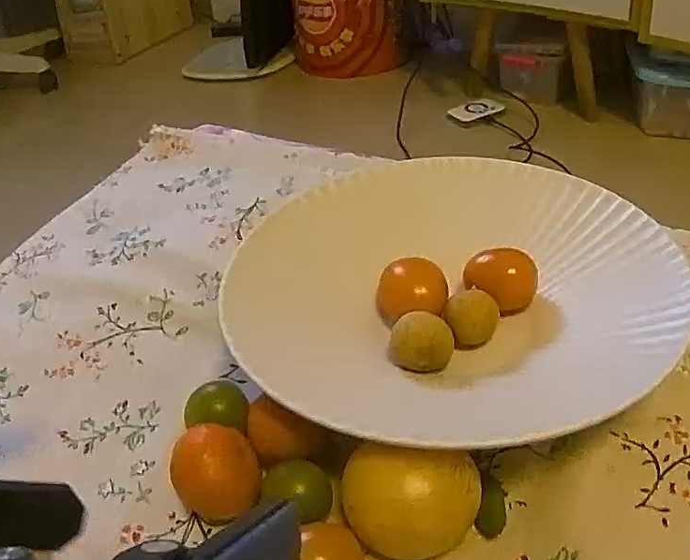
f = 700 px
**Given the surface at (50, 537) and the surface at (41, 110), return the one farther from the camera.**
The surface at (41, 110)

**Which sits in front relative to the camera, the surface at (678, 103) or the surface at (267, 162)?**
The surface at (267, 162)

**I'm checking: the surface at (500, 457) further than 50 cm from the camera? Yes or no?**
No

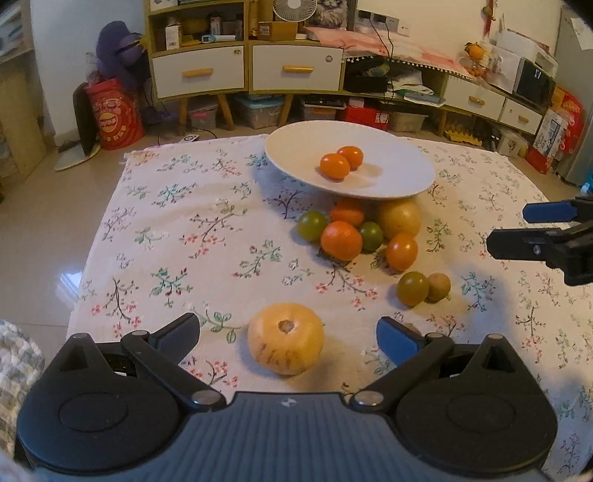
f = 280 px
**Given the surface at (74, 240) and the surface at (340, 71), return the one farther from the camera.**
The surface at (340, 71)

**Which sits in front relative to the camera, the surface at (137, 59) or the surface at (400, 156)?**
The surface at (400, 156)

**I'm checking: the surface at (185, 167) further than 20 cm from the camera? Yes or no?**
Yes

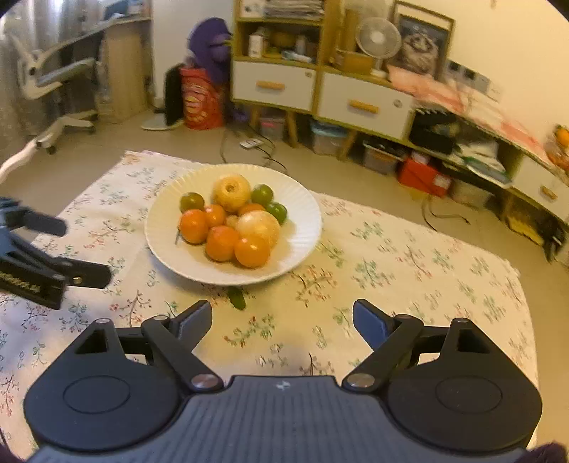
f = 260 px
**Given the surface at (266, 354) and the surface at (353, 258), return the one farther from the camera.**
The surface at (353, 258)

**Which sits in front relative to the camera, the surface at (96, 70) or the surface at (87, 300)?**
The surface at (87, 300)

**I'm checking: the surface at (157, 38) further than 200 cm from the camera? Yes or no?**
No

